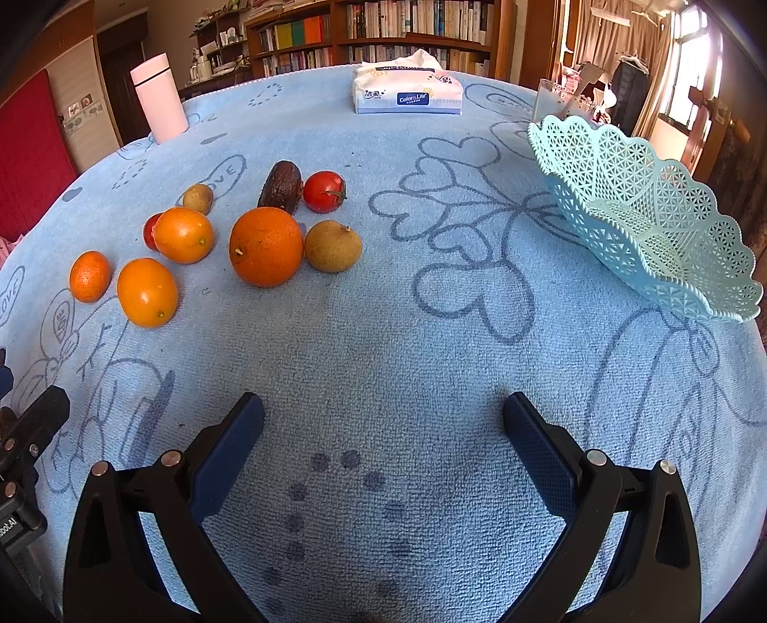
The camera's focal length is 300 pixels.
Quick check: width of the brownish fruit at (331, 245)? Answer in cm. Number only.
2.8
What depth would a depth sensor at the camera report for the brownish fruit at (331, 245)? Answer in cm. Number only.
13.3
